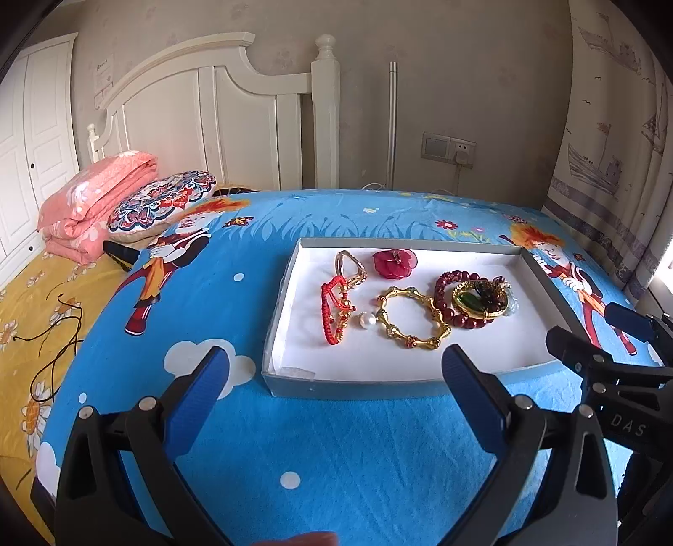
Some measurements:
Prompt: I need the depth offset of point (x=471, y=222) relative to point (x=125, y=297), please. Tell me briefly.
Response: Something like 6 inches.

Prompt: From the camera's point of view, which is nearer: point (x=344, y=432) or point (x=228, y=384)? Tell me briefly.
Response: The closer one is point (x=344, y=432).

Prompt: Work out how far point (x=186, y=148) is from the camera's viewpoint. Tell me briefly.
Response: I'd estimate 32 inches.

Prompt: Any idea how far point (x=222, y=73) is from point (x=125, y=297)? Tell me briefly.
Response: About 32 inches apart.

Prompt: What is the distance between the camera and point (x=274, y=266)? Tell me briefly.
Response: The depth is 12 inches.

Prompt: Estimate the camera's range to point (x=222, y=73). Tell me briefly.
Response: Somewhere near 24 inches.

